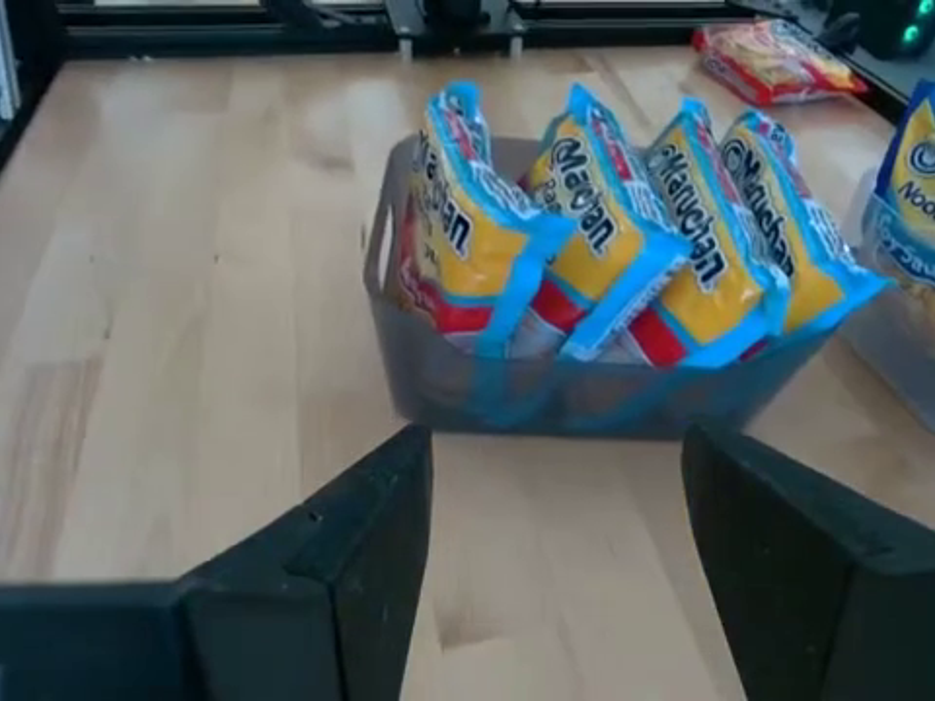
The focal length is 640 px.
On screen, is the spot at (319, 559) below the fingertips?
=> yes
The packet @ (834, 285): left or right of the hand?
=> right
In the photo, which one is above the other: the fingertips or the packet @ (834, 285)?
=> the packet @ (834, 285)
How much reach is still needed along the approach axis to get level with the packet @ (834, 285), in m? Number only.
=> 0.132
